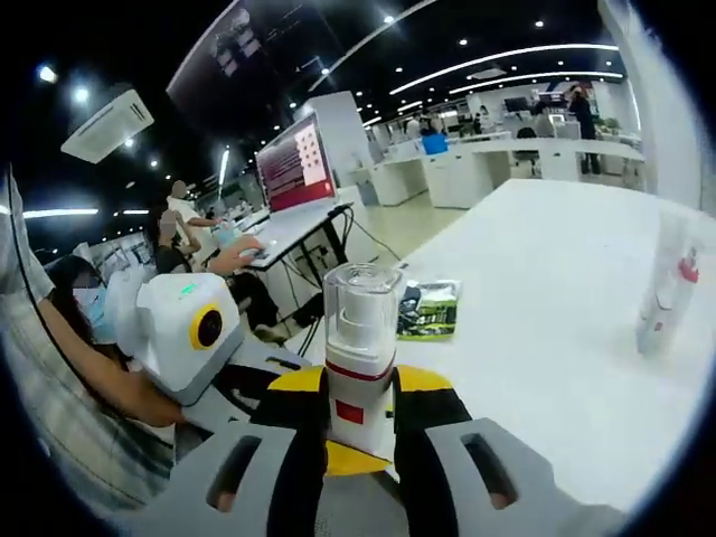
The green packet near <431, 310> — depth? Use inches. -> 15.5 in, roughly.
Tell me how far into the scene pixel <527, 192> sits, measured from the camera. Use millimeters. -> 711 mm from the camera.
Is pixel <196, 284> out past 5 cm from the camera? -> Yes.
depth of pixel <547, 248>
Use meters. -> Looks like 0.403 m.
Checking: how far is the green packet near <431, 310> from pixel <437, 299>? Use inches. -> The distance is about 1.2 in.
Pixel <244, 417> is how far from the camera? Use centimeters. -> It's 10.8 cm away.
